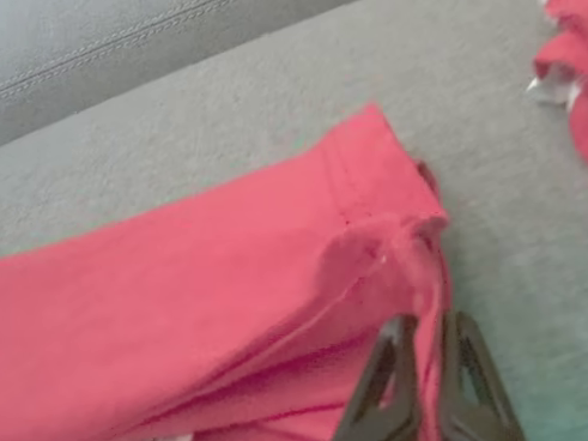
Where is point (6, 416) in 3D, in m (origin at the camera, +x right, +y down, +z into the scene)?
(-0.059, 0.041, 0.132)

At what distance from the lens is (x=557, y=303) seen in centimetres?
10.9

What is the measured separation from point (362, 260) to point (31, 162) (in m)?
0.196

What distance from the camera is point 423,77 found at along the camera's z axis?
0.618 feet

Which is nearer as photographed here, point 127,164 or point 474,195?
point 474,195

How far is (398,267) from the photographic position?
0.361 feet

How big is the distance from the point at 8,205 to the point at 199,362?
148 mm

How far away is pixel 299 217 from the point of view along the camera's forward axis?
13.9 centimetres

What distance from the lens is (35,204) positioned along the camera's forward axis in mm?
231

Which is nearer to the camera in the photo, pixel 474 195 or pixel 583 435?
pixel 583 435

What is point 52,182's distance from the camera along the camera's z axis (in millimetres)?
241

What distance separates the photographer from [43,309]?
0.155 meters

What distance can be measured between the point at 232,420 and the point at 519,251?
0.069 meters

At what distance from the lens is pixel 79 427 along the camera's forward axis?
0.124 metres

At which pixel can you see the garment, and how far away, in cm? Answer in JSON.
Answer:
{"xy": [16, 333], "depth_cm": 15.3}

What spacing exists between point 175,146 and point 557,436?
0.544 ft

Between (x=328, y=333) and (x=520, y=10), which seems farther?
(x=520, y=10)

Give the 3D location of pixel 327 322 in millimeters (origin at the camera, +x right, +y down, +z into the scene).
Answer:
(6, 19, 113)
